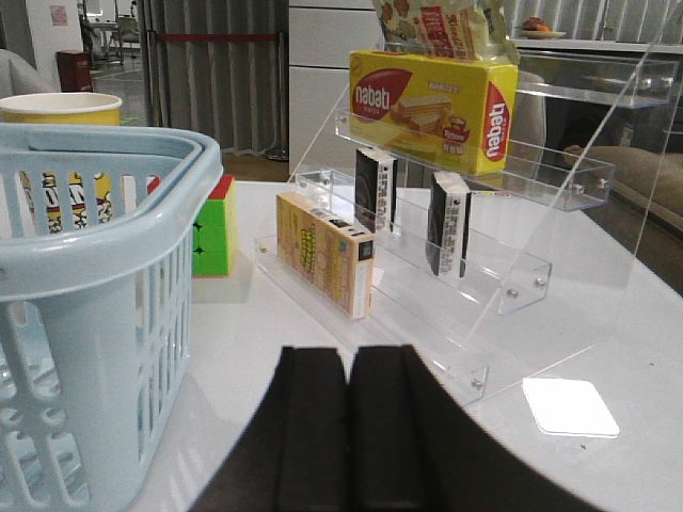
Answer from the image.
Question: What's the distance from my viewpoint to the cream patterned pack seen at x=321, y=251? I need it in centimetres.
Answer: ~51.7 centimetres

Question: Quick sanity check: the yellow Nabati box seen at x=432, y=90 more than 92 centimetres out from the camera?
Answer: no

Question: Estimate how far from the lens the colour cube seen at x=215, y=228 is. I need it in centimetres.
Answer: ~55.3 centimetres

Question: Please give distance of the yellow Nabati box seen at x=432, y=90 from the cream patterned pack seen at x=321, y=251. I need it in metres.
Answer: ~0.182 metres

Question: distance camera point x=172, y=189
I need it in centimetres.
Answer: ~28.0 centimetres

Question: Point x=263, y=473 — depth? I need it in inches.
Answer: ~2.9 inches

